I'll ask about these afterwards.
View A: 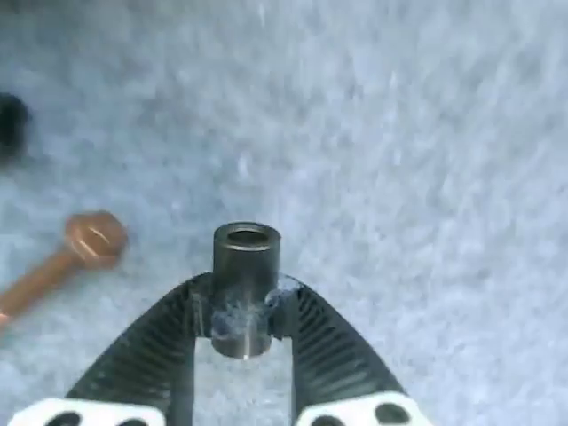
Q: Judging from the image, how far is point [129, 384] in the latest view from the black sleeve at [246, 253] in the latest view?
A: 40 mm
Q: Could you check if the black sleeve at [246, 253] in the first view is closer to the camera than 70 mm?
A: no
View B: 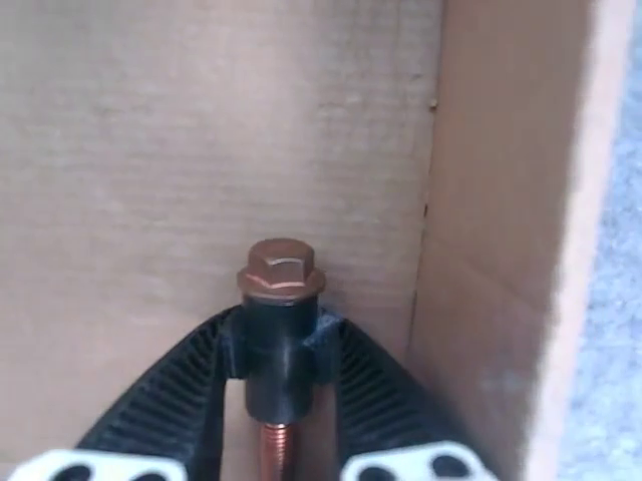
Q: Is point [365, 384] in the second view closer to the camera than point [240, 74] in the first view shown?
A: yes
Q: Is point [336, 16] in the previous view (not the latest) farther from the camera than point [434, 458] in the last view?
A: yes
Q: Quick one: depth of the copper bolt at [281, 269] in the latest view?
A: 110 mm
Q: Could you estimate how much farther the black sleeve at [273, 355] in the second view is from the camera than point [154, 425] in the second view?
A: 29 mm
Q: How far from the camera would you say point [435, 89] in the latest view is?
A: 133 mm
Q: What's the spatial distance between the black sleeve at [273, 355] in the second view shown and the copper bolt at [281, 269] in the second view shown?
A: 23 mm
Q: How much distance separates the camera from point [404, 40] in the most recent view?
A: 131 mm
